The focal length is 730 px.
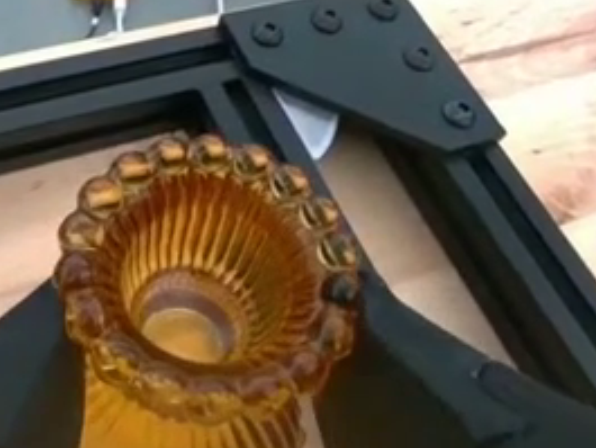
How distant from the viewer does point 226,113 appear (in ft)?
0.635

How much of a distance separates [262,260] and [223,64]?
0.111 m

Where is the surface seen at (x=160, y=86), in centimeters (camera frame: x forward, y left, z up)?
(19.3, 3.7, 3.7)

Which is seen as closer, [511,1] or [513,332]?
[513,332]

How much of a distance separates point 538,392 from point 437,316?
13.2cm

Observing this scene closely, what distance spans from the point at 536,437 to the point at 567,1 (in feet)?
0.852

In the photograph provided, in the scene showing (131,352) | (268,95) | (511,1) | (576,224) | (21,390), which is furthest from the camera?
(511,1)

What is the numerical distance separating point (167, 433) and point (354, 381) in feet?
0.082

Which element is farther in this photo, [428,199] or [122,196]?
[428,199]

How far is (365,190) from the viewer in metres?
0.221

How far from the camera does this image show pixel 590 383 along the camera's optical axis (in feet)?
0.628

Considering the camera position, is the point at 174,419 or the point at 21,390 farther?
the point at 174,419

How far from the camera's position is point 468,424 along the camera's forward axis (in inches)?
2.76

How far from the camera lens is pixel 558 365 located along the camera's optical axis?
0.649 feet

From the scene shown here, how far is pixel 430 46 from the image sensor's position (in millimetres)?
222

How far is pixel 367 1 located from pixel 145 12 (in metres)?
1.183

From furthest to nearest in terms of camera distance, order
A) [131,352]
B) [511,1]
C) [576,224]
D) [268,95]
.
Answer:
[511,1] > [576,224] > [268,95] > [131,352]

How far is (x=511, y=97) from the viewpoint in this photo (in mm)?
260

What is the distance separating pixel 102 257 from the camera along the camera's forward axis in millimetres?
93

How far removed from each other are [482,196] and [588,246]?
49mm

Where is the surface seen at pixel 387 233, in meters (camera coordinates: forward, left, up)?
(0.216, -0.024, -0.002)

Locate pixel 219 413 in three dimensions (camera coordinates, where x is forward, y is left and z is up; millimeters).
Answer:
(90, 10, -23)

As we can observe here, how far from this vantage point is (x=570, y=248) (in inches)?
8.17
